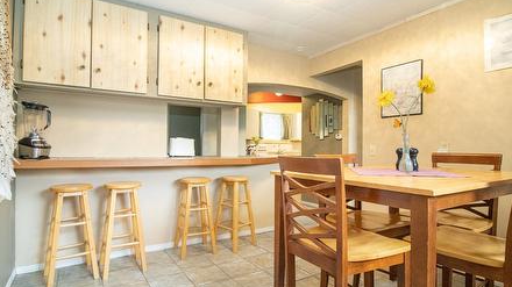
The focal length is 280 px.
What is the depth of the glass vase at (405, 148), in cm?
177.6
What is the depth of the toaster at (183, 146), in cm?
320.5
